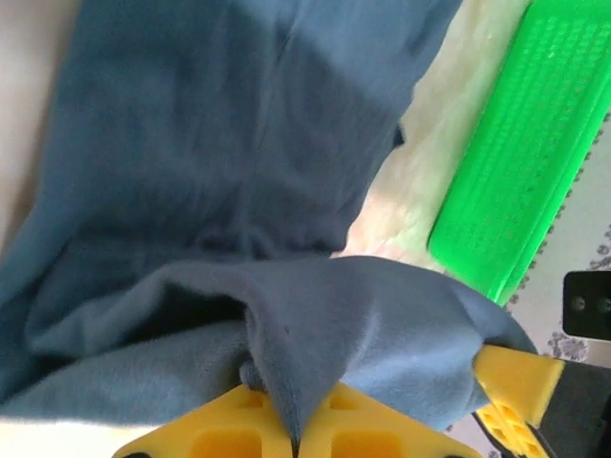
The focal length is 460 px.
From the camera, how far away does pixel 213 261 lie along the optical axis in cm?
20.8

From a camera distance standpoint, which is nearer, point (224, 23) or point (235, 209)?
point (224, 23)

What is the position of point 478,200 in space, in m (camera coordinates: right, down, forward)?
(0.185, -0.030, 0.497)

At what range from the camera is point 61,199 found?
0.141m

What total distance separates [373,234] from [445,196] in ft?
0.567

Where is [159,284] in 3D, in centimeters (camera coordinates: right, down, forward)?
(-4.0, 1.5, 12.6)

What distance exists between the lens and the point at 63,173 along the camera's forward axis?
13.9 cm

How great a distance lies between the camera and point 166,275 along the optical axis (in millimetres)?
124

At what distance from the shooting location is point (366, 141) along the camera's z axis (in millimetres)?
299

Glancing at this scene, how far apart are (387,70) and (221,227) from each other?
154 millimetres

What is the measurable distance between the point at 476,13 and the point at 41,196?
363 mm

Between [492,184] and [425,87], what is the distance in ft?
0.588

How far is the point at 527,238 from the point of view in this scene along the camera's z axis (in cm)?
45.4

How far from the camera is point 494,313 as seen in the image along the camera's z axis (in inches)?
9.13

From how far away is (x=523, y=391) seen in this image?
0.217 metres

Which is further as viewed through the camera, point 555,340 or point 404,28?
point 555,340

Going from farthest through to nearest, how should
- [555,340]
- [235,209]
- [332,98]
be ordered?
[555,340] > [332,98] > [235,209]

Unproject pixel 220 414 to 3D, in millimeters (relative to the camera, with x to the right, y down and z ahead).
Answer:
(-14, 31, 75)

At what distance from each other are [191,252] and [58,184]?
0.069 metres

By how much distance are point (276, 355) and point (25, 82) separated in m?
0.106

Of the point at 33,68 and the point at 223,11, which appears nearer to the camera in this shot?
the point at 33,68

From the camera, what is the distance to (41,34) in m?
0.124

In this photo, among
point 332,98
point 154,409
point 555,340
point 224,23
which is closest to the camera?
point 154,409
